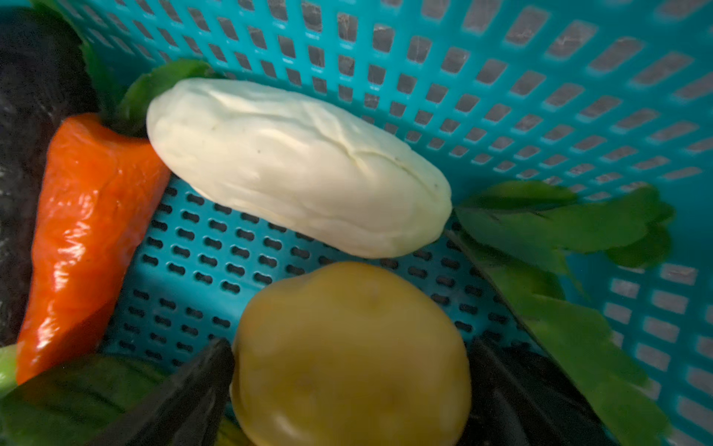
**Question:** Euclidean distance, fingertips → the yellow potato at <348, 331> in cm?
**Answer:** It measures 1.7 cm.

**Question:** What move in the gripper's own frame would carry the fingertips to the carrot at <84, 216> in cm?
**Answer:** That's 10.4 cm to the left, 4.2 cm up and 2.7 cm forward.

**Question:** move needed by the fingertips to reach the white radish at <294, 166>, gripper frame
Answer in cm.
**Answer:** The white radish at <294, 166> is 1.8 cm to the left, 6.2 cm up and 2.2 cm forward.

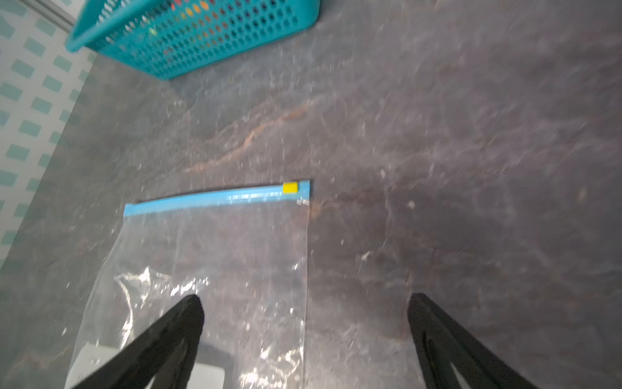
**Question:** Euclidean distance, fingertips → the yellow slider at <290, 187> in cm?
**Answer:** It measures 11.6 cm.

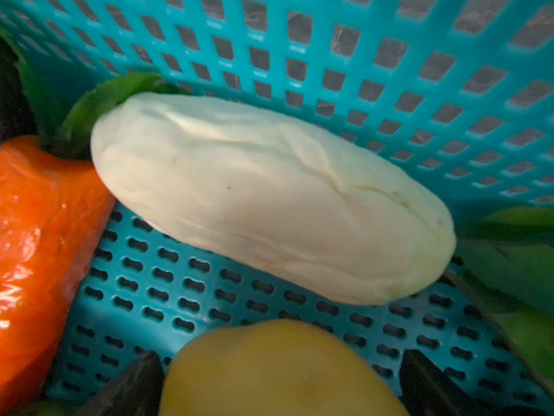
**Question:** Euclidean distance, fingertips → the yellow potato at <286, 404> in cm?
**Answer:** It measures 2.7 cm.

